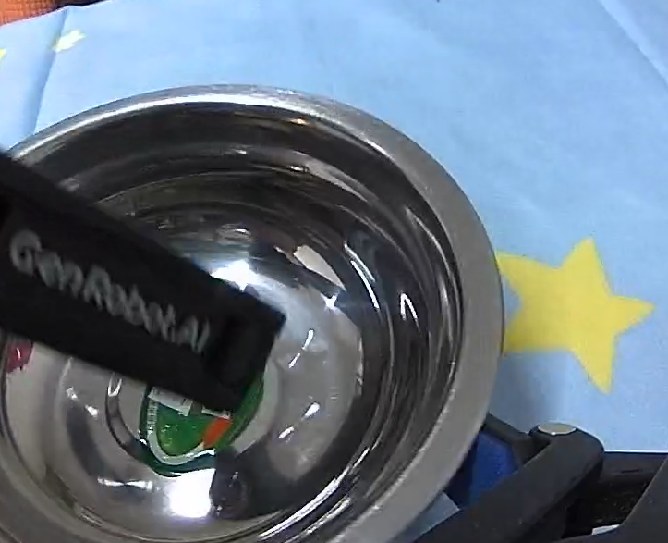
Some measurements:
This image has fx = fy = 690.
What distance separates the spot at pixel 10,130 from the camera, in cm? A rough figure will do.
26
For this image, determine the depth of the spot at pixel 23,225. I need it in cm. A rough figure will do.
7
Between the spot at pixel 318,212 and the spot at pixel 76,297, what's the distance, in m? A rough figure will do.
0.09
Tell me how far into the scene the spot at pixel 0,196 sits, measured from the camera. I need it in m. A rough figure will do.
0.07
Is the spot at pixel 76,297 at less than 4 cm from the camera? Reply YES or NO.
NO
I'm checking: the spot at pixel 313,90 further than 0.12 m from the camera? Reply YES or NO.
YES
